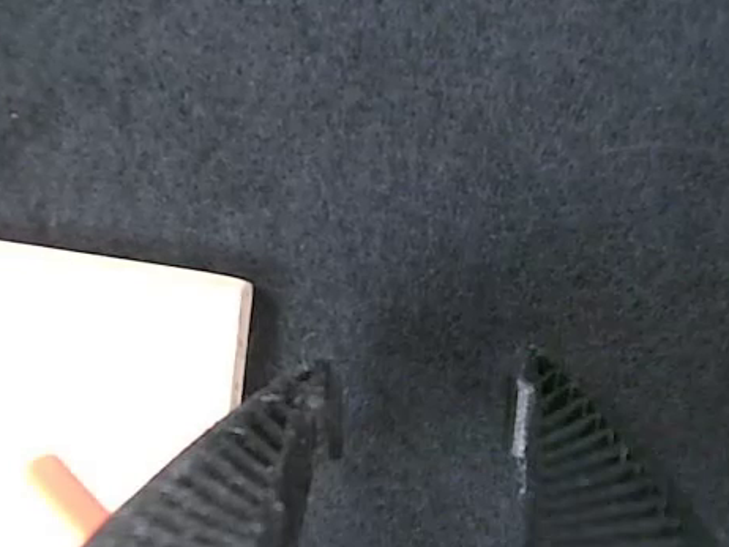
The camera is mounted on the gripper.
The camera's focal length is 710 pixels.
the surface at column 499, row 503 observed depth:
0.14 m
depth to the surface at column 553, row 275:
0.13 m
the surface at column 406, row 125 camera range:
0.12 m
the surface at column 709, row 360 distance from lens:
0.13 m
